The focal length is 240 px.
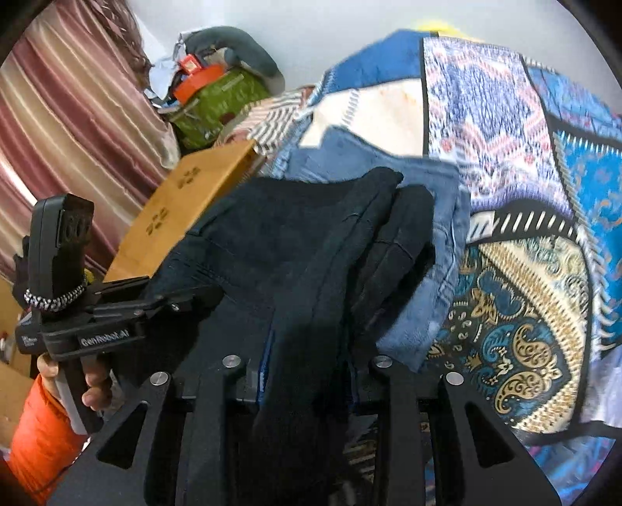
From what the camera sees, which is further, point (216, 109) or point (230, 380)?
point (216, 109)

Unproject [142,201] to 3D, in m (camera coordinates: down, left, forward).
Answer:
(-0.331, 0.942, 1.135)

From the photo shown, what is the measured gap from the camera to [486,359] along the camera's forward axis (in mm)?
93

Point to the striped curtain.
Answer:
[78, 129]

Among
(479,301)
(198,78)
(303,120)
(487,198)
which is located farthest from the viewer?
(198,78)

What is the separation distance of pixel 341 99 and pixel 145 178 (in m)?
1.310

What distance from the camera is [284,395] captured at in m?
0.075

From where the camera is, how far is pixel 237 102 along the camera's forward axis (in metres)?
1.052

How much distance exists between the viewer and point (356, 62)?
0.304m

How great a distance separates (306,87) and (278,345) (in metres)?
0.736

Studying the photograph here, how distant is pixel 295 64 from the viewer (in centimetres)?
100.3

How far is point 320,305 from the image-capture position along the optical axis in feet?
0.312

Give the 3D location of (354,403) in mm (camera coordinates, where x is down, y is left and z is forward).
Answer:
(45, -15, 63)

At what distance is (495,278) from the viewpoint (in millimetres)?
115

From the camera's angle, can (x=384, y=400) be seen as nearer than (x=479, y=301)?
Yes

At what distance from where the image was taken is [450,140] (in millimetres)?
186

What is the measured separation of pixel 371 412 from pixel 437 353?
0.075 m

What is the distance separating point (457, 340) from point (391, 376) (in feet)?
0.250
